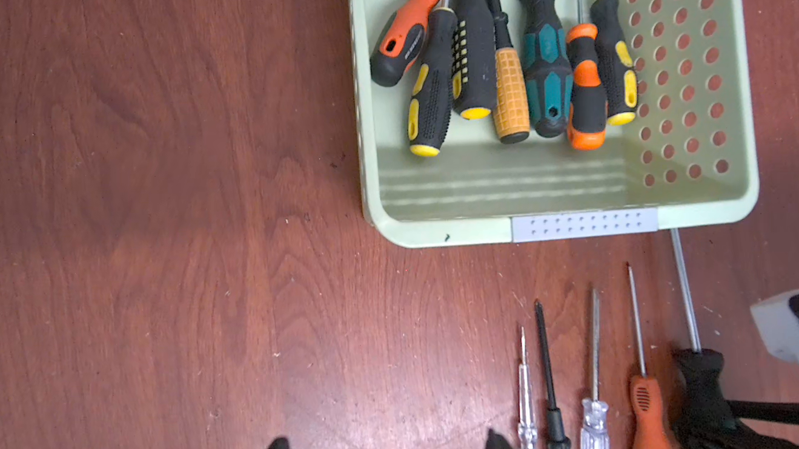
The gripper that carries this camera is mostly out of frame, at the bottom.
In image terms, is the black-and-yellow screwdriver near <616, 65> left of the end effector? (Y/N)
N

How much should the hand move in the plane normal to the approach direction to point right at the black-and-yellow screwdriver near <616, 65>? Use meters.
0.15 meters to the right; 0.05 meters up

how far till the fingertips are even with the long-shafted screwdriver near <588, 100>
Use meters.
0.21 meters

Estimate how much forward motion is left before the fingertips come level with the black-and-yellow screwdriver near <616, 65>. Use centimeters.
23 centimeters

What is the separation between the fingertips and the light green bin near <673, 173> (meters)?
0.25 meters

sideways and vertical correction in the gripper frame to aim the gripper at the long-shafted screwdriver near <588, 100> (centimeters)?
13 centimeters to the right; 3 centimeters up

